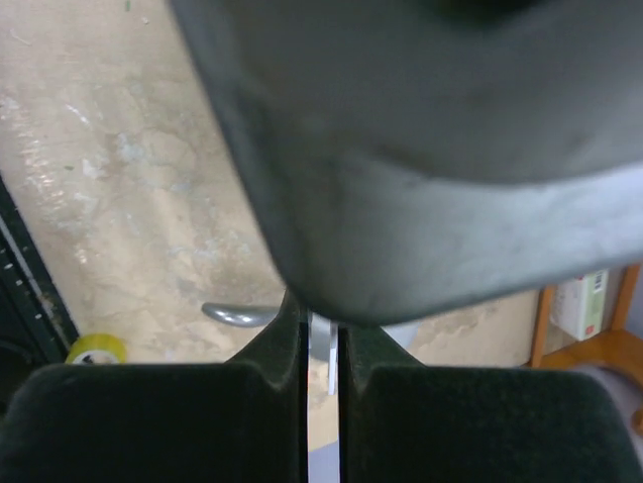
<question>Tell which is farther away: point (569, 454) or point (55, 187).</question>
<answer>point (55, 187)</answer>
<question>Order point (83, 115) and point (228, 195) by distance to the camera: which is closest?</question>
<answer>point (83, 115)</answer>
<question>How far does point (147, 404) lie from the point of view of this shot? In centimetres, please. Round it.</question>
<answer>approximately 3 cm</answer>
